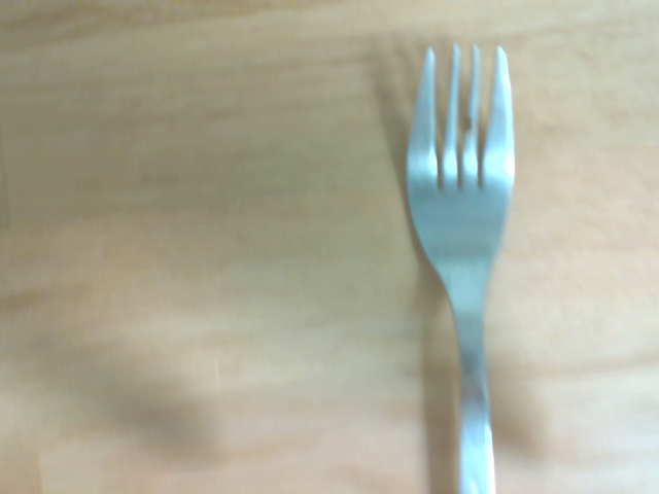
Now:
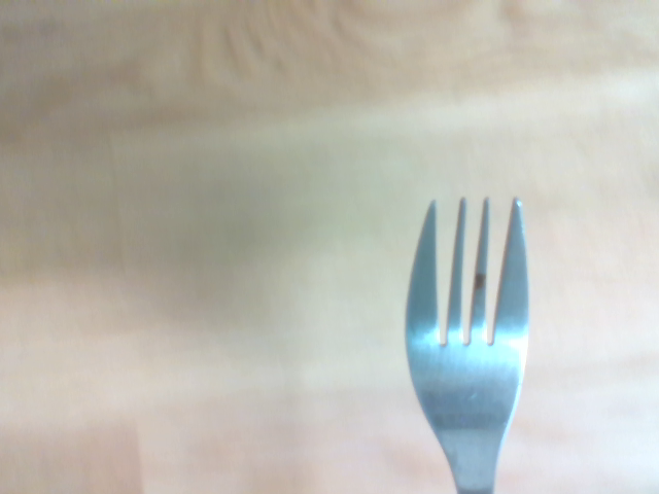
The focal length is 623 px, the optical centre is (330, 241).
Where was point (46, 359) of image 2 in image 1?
out of view
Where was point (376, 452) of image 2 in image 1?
[323, 425]
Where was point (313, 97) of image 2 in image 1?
out of view
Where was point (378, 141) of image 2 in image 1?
[322, 39]
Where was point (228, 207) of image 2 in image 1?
[133, 124]
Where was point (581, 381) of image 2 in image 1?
[573, 334]
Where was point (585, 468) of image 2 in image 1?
[578, 441]
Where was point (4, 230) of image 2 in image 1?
out of view
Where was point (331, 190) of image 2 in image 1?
[264, 102]
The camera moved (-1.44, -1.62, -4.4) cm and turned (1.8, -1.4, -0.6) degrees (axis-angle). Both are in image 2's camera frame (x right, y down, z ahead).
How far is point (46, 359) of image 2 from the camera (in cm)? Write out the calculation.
Same point in image 1: out of view, so can't triangulate
Depth by eye ≈ 22.7 cm
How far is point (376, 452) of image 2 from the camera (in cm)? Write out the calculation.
Same point in image 1: (323, 425)
Lens distortion: small
With the camera's turn undone = (323, 425) rotated by (-1.8, 1.4, 0.6) degrees = (336, 446)
Shift in x = 336 − 376 = -40 px
Pixels from centre = 336 − 330 = 6 px
Depth = (focal length × move right − pixels from centre × move ahead) ÷ shift = (623 × (-1.44) − 6 × (-4.4)) ÷ (-40) = (-897.12 − (-26.4)) ÷ (-40) = -870.72 ÷ (-40) = 21.8 cm
